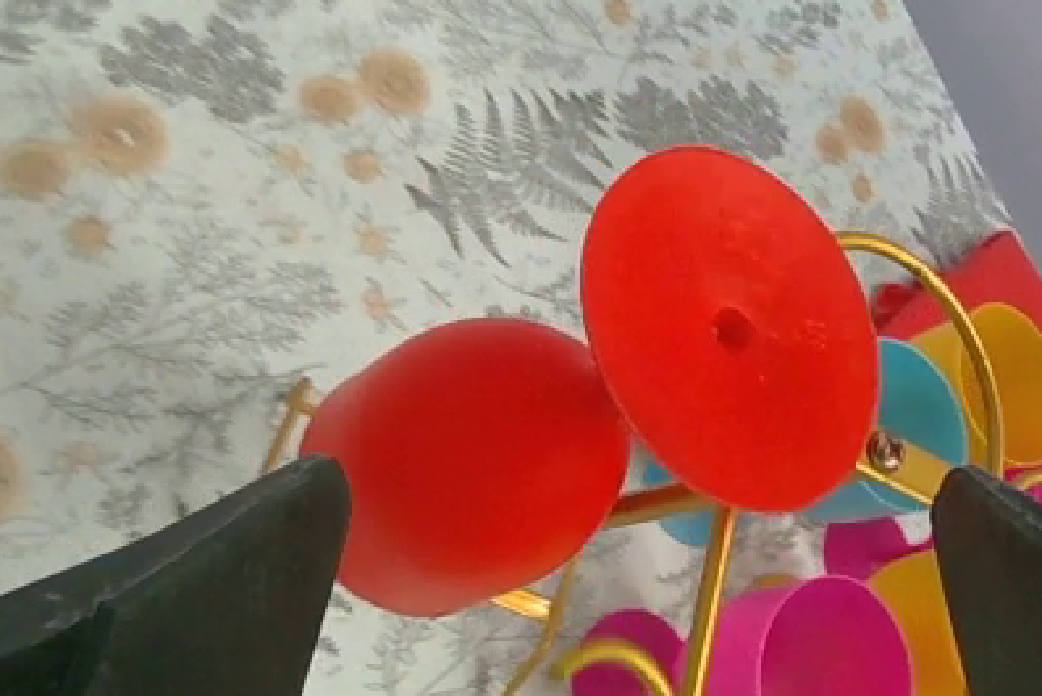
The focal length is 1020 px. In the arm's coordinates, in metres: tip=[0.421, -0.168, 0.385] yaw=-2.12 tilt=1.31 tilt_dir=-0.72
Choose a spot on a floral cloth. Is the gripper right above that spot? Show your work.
Floral cloth: at (140, 177)
Spot straight below the gripper: (179, 657)
Error right in the picture ~ -0.054 m
Error up in the picture ~ 0.217 m
Picture right, in the arm's axes = (cos(yaw), sin(yaw)) = (cos(-2.12), sin(-2.12)) = (-0.522, -0.853)
Picture up, in the arm's axes = (-sin(yaw), cos(yaw)) = (0.853, -0.522)
Move = error right * picture right + error up * picture up = -0.054 * (-0.522, -0.853) + 0.217 * (0.853, -0.522) = (0.213, -0.067) m
Goal = tip + move = (0.421, -0.168) + (0.213, -0.067) = (0.634, -0.235) m
Distance to move = sqrt(0.213**2 + (-0.067)**2) = 0.223 m
Lined up (within 0.02 m)? 0.223 >= 0.02, so no
